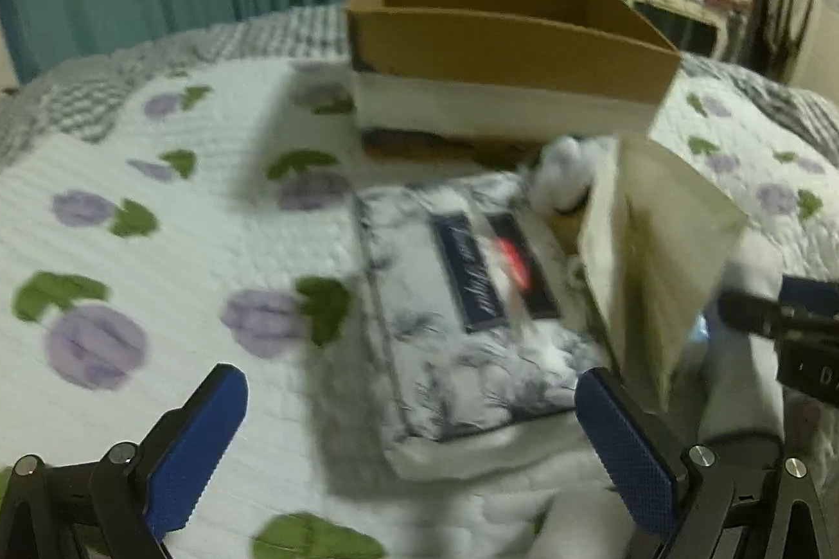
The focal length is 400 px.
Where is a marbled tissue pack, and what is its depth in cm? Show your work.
Location: (471, 301)
Opposite edges: (367, 321), (571, 287)
Apparent size = √((571 - 367)² + (321 - 287)²) = 207 px
Real size ≈ 7.4 cm
Distance from the camera = focal length × real size / apparent size = 400 × 7.4 / 207 = 14.3 cm
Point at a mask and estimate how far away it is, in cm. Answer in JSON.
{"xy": [656, 243], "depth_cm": 13.7}
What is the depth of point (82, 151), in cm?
21.2
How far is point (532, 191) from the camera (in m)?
0.151
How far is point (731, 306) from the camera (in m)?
0.145
